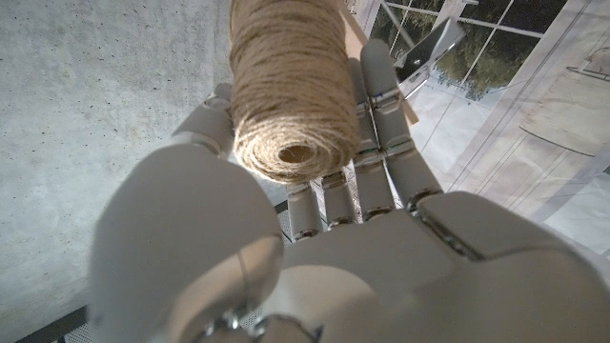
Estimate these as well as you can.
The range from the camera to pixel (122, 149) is 79 cm.
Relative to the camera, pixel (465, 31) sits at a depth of 46 cm.
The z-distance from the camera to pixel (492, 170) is 47 cm.
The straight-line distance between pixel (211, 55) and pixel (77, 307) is 124 cm.
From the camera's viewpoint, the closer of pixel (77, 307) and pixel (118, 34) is pixel (118, 34).
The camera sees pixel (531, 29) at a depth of 40 cm.
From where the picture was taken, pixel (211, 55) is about 84 cm away.
